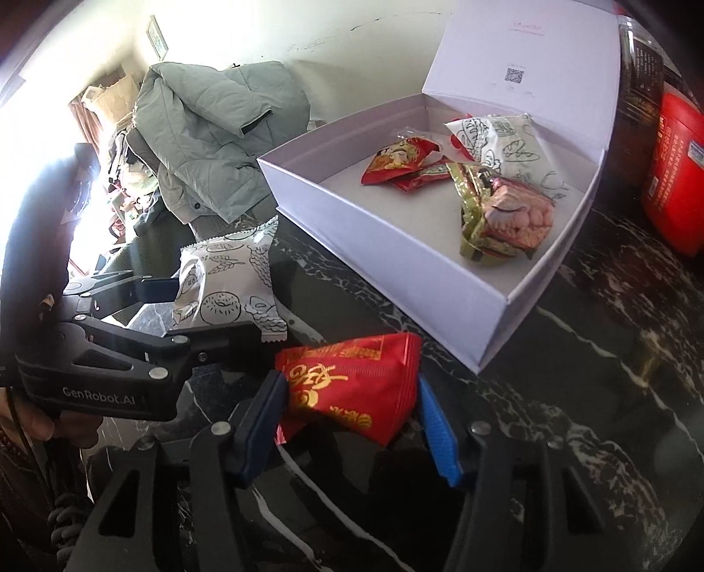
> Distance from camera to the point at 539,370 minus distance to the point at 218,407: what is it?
-3.1 centimeters
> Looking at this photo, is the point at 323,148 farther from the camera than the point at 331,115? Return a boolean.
false
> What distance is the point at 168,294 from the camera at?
17.3 centimeters
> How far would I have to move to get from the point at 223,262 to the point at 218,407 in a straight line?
9.0 centimeters
